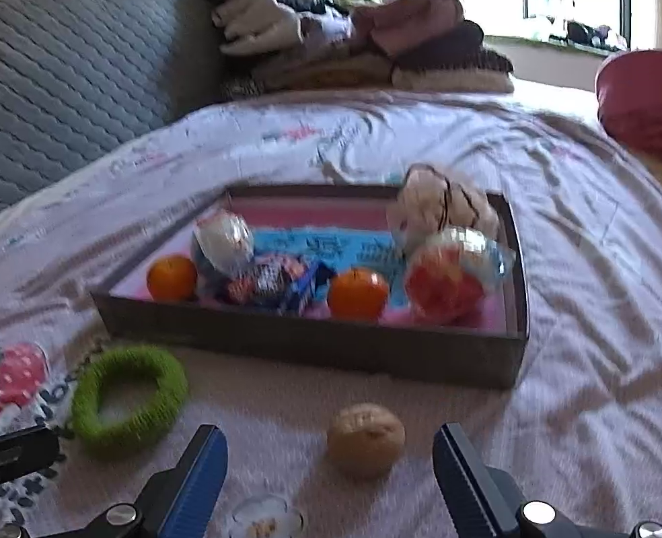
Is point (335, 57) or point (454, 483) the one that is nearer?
point (454, 483)

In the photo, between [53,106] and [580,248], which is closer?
[580,248]

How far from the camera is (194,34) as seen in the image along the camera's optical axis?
48.24 inches

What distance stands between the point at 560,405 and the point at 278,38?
4.451 feet

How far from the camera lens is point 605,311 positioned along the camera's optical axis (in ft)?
0.817

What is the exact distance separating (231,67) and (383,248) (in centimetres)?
132.3

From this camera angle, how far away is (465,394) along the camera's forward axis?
0.206 metres

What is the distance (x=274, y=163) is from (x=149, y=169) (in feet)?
0.784

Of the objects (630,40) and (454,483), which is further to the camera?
(630,40)

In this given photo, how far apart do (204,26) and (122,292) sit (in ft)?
4.441

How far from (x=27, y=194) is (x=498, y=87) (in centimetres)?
128.9

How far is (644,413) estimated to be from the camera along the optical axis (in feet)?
0.566

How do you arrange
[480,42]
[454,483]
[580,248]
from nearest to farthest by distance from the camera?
1. [454,483]
2. [580,248]
3. [480,42]

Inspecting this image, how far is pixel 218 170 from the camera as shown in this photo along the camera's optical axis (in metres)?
0.582

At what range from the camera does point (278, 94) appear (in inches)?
48.15

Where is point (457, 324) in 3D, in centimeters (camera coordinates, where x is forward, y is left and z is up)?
(24.2, -7.7, -3.2)

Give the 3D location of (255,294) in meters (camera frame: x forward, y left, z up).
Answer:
(0.258, 0.047, -0.016)

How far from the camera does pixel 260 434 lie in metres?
0.192

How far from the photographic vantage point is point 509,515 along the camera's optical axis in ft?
0.224

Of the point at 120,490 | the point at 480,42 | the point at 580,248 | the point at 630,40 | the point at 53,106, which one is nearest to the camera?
the point at 120,490

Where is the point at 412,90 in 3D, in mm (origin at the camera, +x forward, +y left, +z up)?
(1157, -241, 546)

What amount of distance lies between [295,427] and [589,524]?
150 mm

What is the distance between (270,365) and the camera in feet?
0.784
